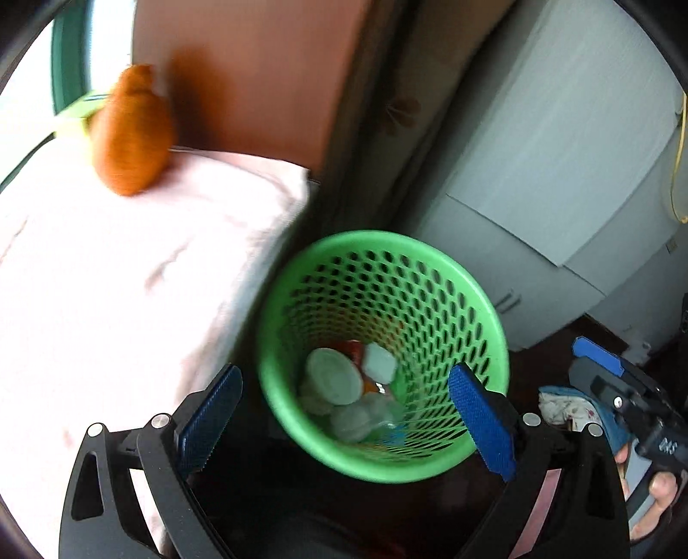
- depth from camera for the surface at <210, 351>
Use cm. A rough figure will do.
- about 16 centimeters
- depth from camera for the surface at <121, 322>
Use cm. A rough figure will do.
- about 14 centimeters
- depth from camera for the surface at <434, 303>
Use cm. A rough figure will do.
- about 36 centimeters
- depth from camera for the surface at <126, 371>
Use cm. A rough figure will do.
- about 13 centimeters
- depth from camera for the surface at <314, 173>
Use cm. A rough figure will do.
- about 27 centimeters
- depth from camera for the surface at <354, 161>
Use cm. A rough figure will do.
- about 58 centimeters
